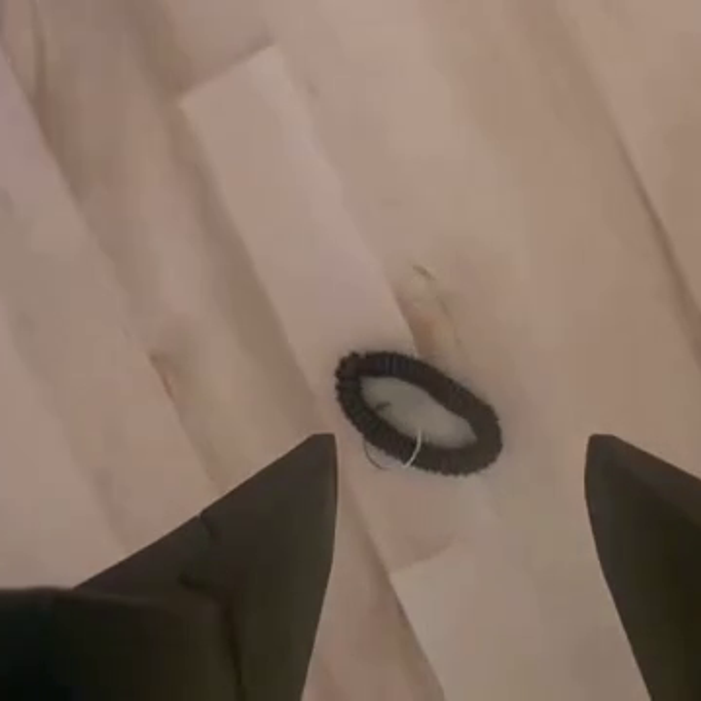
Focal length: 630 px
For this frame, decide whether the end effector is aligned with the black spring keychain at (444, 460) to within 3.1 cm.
No
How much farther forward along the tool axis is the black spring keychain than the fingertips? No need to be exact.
~12 cm
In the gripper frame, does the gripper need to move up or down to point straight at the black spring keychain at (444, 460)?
Down
